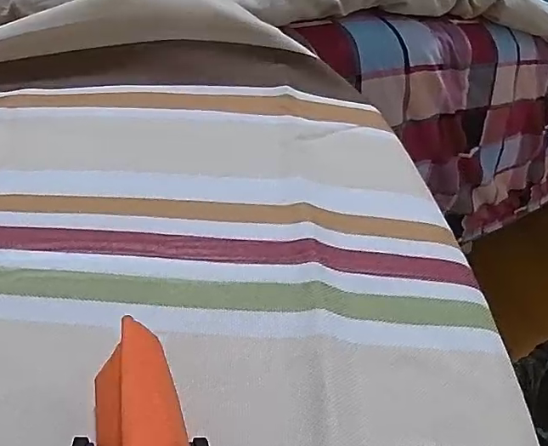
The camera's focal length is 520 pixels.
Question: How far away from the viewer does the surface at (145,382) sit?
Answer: Approx. 10.4 centimeters

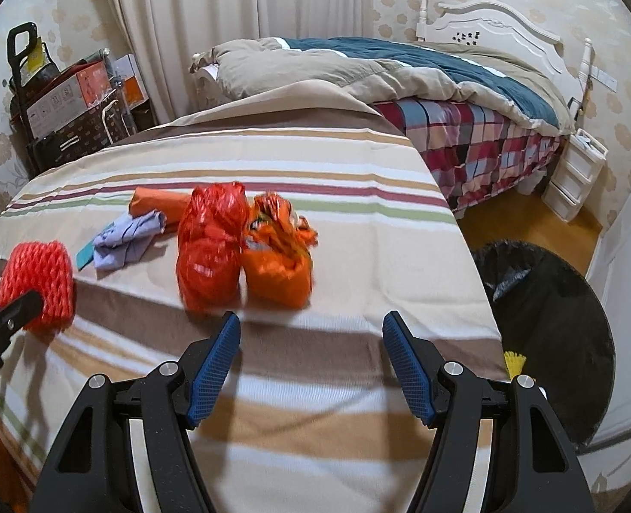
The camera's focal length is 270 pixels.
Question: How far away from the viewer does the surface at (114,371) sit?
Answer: Approx. 11.0 centimeters

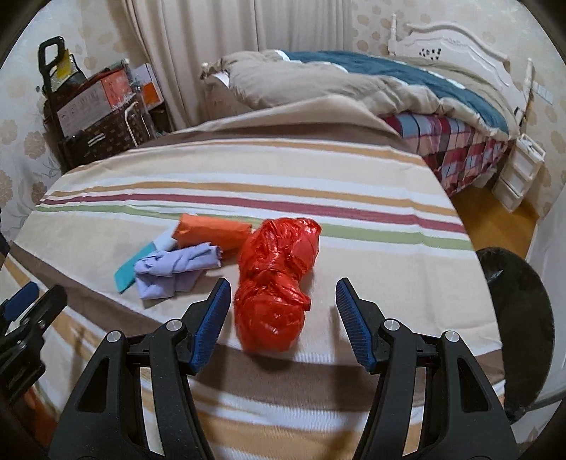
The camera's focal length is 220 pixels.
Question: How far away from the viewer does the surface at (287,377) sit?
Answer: Approx. 10.1 centimeters

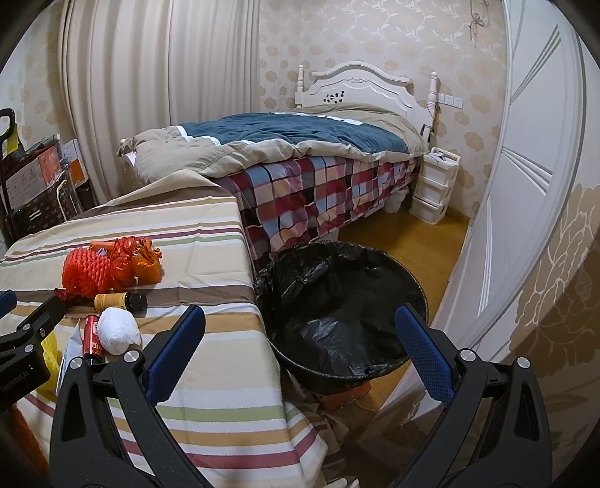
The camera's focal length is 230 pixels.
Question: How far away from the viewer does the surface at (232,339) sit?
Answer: Approx. 19.6 centimeters

